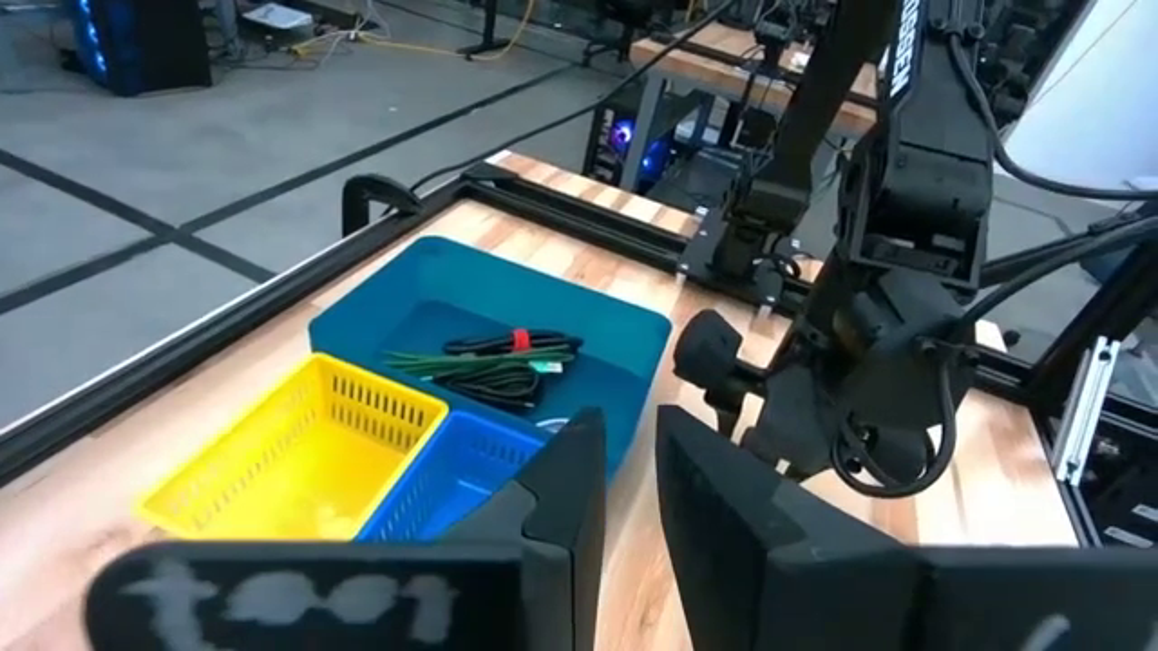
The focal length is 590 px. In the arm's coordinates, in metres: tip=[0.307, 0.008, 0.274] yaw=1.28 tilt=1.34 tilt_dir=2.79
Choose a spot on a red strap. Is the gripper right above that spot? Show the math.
Red strap: at (520, 333)
Going straight down, the gripper lands: below the image
Error right in the image ≈ -0.015 m
Error up in the image ≈ 0.360 m
Image right, in the arm's axes = (cos(yaw), sin(yaw)) = (cos(1.28), sin(1.28)) = (0.287, 0.958)
Image up, in the arm's axes = (-sin(yaw), cos(yaw)) = (-0.958, 0.287)
Move = error right * image right + error up * image up = -0.015 * (0.287, 0.958) + 0.360 * (-0.958, 0.287) = (-0.349, 0.089) m
Target = tip + move = (0.307, 0.008) + (-0.349, 0.089) = (-0.042, 0.097) m
Length of the move = sqrt((-0.349)^2 + 0.089^2) = 0.360 m
Lined up (within 0.02 m)? 0.360 >= 0.02, so no
